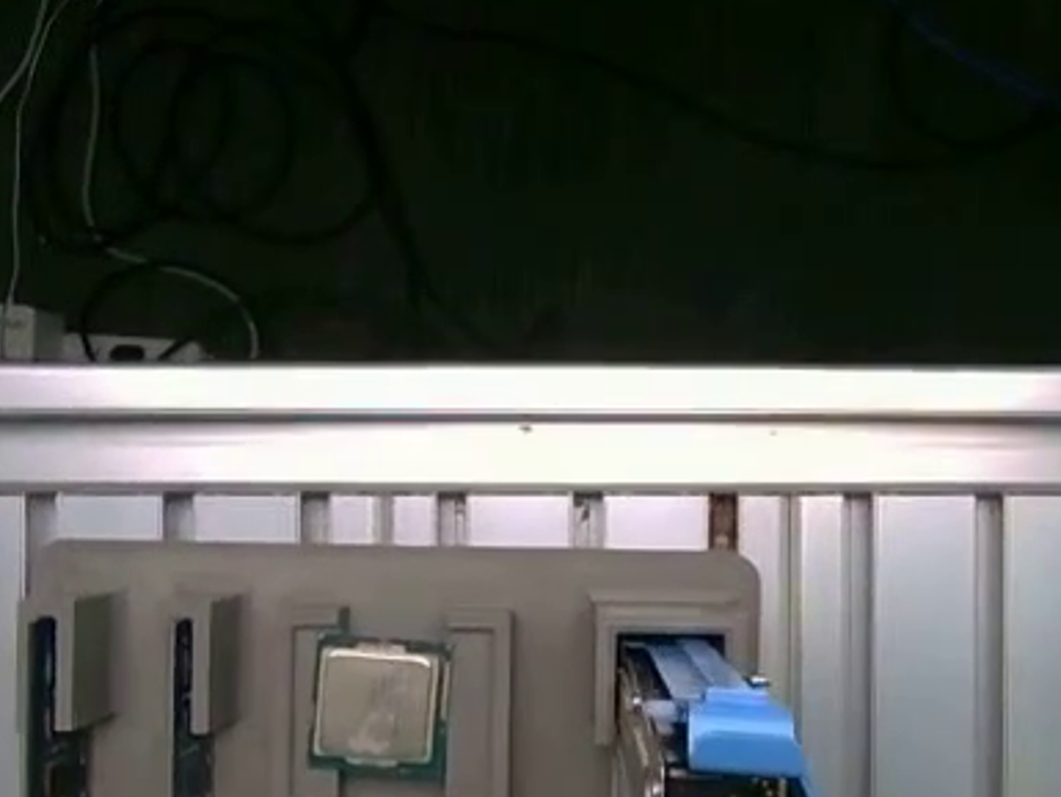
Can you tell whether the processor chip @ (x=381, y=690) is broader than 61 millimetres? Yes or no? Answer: no
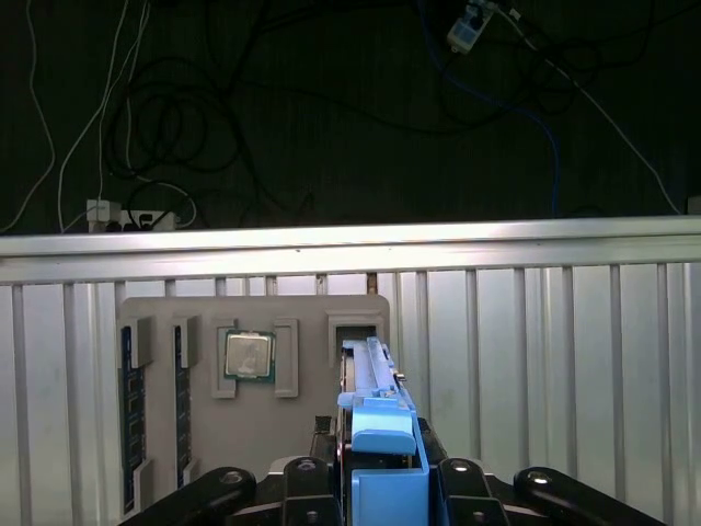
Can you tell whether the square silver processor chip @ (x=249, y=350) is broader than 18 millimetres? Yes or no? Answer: yes
